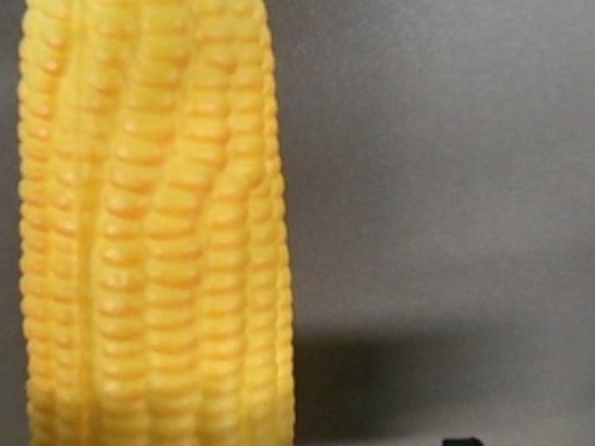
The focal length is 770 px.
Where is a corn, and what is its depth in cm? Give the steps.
Position in the image: (155, 264)
Edge pixels: (20, 187), (279, 181)
Size in the image = √((279 - 20)² + (187 - 181)²) = 259 px
Physical size ≈ 4.3 cm
Depth = focal length · physical size / size in the image = 770 · 4.3 / 259 = 12.8 cm
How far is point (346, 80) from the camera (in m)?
0.151
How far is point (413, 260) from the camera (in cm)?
16.2
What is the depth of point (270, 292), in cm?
13.0
